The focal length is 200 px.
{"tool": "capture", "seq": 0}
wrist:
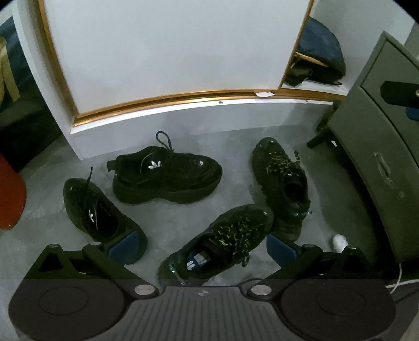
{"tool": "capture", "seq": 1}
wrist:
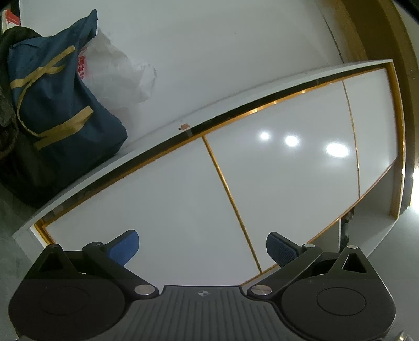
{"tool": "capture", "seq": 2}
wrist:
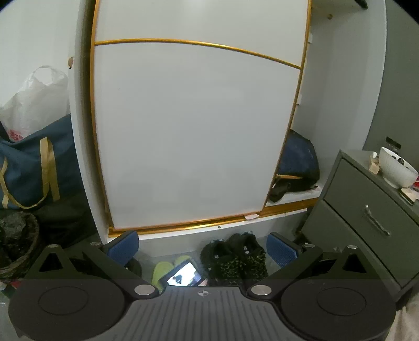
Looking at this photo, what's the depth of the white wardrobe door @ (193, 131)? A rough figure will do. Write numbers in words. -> Forty-nine centimetres
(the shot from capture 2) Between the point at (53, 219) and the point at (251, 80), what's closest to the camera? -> The point at (251, 80)
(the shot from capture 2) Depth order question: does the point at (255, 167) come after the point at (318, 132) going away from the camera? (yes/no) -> No
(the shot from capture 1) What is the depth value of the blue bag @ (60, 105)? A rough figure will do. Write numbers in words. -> Forty-one centimetres
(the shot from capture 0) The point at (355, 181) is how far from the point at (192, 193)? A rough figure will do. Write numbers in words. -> Fifty-nine centimetres
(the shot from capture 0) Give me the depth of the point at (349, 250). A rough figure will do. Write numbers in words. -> Eight centimetres
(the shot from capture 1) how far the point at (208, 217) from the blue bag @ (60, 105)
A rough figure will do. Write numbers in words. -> Fifty-four centimetres
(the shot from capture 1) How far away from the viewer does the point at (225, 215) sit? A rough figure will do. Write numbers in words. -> Fifty-seven centimetres
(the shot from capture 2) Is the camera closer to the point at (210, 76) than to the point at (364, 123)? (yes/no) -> Yes
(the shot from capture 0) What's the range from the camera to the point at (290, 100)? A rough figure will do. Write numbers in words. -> Fifty-three centimetres
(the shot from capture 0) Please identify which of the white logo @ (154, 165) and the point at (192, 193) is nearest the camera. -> The white logo @ (154, 165)
